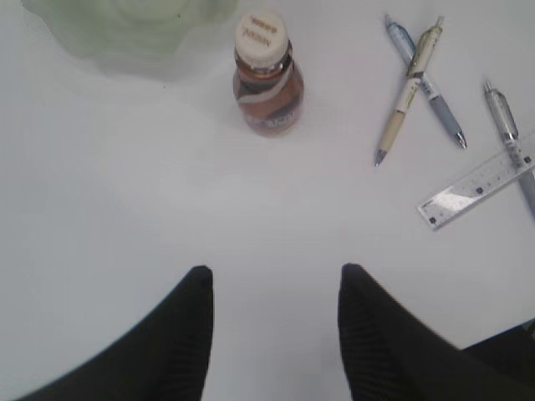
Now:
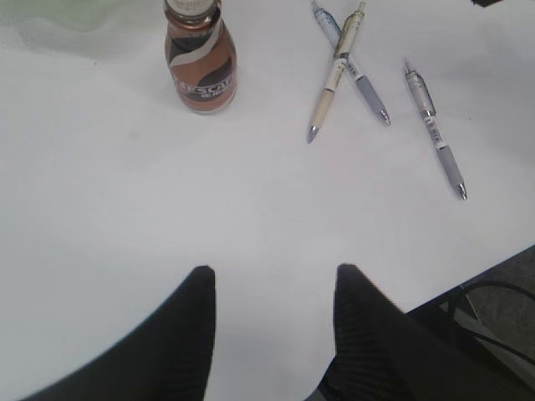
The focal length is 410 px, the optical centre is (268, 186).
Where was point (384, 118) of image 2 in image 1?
[461, 140]
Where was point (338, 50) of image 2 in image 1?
[411, 69]
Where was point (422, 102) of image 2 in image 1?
[503, 124]
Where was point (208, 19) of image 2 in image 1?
[278, 66]
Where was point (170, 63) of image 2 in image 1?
[237, 99]
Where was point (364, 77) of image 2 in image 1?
[440, 97]
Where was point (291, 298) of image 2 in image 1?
hidden
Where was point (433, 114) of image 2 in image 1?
[515, 136]
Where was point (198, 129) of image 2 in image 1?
[263, 151]
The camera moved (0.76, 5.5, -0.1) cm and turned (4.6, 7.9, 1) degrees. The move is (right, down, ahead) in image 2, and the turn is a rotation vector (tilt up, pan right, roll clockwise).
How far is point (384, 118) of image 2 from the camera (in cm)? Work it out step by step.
In image 1: (461, 140)
Lens distortion: small
Without the rotation = (461, 140) rotated by (-4.6, -7.9, -1) degrees = (394, 172)
Parallax in y = 172 - 118 = 54 px
Pixels from centre = 172 - 186 = -14 px
Depth = (focal length × move down - pixels from centre × move ahead) / parallax = (410 × 5.5 - (-14) × (-0.1)) / 54 = (2255 - 1.4) / 54 = 2253.6 / 54 = 41.7 cm
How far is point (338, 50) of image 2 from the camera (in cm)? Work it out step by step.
In image 1: (411, 69)
Lens distortion: small
Without the rotation = (411, 69) rotated by (-4.6, -7.9, -1) degrees = (346, 106)
Parallax in y = 106 - 50 = 56 px
Pixels from centre = 106 - 186 = -80 px
Depth = (focal length × move down - pixels from centre × move ahead) / parallax = (410 × 5.5 - (-80) × (-0.1)) / 56 = (2255 - 8) / 56 = 2247 / 56 = 40.1 cm
